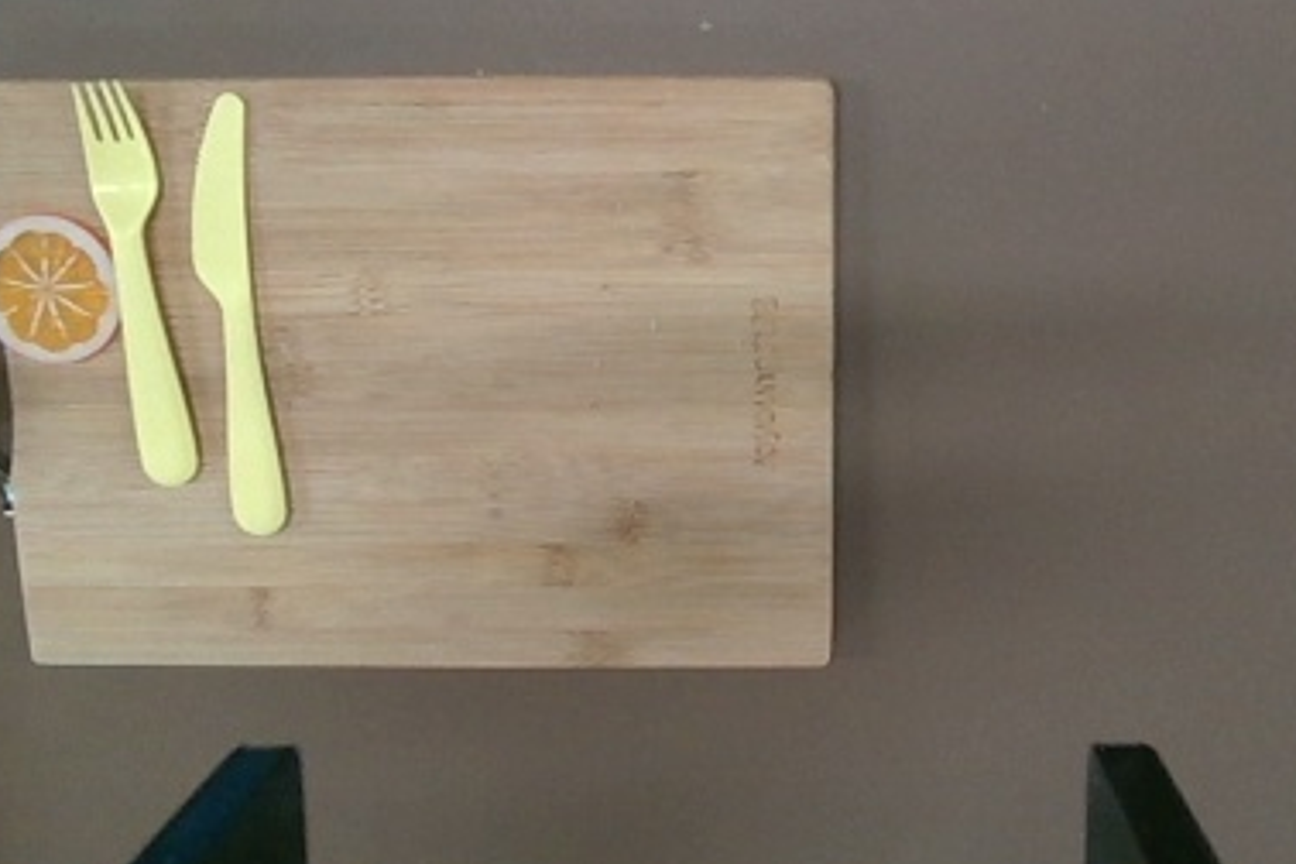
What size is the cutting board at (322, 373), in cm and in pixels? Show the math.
Physical size ≈ 32.6 cm
Endpoints: (8, 373), (831, 373)
Size in the image = 831 − 8 = 823 px
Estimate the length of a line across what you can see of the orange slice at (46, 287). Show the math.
Physical size ≈ 5.7 cm
Endpoints: (46, 217), (46, 361)
Size in the image = 361 − 217 = 144 px
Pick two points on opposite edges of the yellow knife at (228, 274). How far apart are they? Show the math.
Physical size ≈ 16.8 cm
Endpoints: (211, 112), (256, 532)
Size in the image = √((256 − 211)² + (532 − 112)²) = 422 px
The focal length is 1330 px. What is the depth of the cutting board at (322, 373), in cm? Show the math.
Distance from the camera = focal length × physical size / size in the image = 1330 × 32.6 / 823 = 52.7 cm
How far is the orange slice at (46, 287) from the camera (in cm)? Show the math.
Distance from the camera = focal length × physical size / size in the image = 1330 × 5.7 / 144 = 52.6 cm
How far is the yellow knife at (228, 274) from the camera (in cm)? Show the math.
Distance from the camera = focal length × physical size / size in the image = 1330 × 16.8 / 422 = 52.9 cm
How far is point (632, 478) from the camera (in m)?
0.53
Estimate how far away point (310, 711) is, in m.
0.56
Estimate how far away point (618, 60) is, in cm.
51.4
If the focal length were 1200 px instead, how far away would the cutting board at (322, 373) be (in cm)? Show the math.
Distance from the camera = focal length × physical size / size in the image = 1200 × 32.6 / 823 = 47.5 cm
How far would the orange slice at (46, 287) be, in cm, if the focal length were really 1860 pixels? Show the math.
Distance from the camera = focal length × physical size / size in the image = 1860 × 5.7 / 144 = 73.6 cm
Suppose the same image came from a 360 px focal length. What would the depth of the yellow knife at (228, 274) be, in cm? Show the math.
Distance from the camera = focal length × physical size / size in the image = 360 × 16.8 / 422 = 14.3 cm
